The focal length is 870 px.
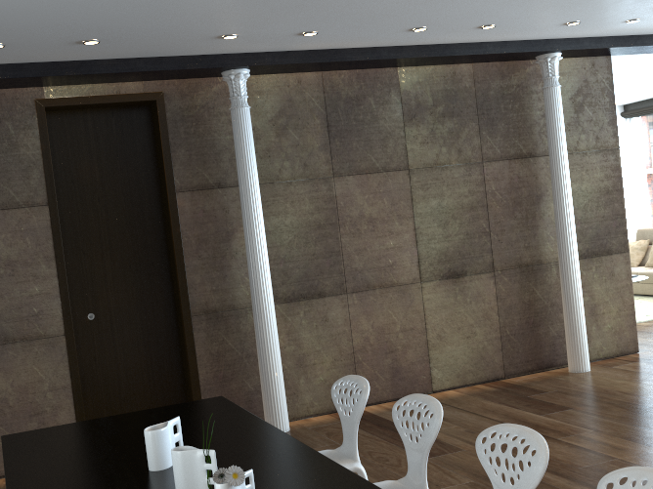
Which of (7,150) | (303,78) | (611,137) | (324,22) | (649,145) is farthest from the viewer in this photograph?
(649,145)

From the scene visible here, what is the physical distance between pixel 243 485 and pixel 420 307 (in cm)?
520

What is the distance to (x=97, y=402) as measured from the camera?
6867 mm

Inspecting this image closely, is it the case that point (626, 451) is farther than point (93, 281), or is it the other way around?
point (93, 281)

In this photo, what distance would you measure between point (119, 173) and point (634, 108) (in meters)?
10.6

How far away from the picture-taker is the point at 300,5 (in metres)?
5.43

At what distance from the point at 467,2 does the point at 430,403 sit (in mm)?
3219

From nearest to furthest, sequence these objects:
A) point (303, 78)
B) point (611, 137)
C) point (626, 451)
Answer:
point (626, 451) → point (303, 78) → point (611, 137)

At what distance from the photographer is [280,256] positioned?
7216 mm

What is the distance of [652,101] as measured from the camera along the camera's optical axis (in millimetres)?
14471

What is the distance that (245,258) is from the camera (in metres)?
7.11

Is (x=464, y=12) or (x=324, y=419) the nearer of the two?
(x=464, y=12)

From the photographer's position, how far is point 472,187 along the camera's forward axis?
791 centimetres

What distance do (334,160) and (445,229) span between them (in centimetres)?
122

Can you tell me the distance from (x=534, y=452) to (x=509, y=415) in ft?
3.40

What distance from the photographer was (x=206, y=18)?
5.45 metres

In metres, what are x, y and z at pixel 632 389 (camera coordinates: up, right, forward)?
(-1.18, 2.47, 7.08)

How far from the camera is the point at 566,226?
26.0ft

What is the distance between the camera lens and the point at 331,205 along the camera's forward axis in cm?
739

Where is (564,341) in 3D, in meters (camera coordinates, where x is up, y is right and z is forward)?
(-0.92, 2.24, 8.26)

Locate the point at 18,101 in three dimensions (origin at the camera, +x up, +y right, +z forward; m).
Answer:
(1.08, -2.32, 6.46)

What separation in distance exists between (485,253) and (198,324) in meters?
2.73

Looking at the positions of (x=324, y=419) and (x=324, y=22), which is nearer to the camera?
(x=324, y=22)
